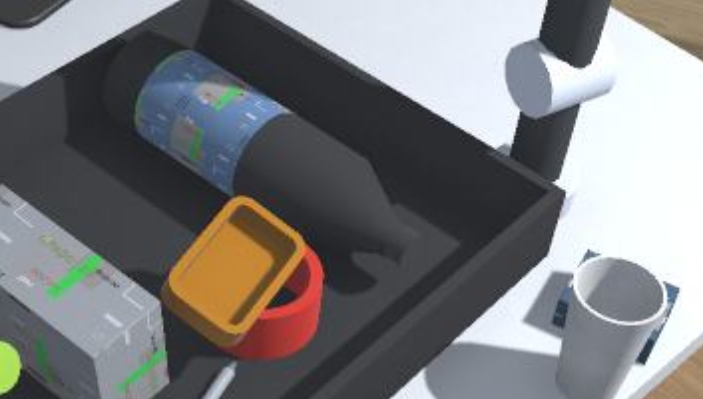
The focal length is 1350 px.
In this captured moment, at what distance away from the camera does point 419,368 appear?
1.046 meters

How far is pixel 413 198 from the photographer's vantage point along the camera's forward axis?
1.192 m

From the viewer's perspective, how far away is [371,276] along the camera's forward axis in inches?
44.02

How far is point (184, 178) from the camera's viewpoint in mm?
1181

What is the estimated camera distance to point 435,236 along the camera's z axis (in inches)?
45.68

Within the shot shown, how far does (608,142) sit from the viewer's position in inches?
50.42
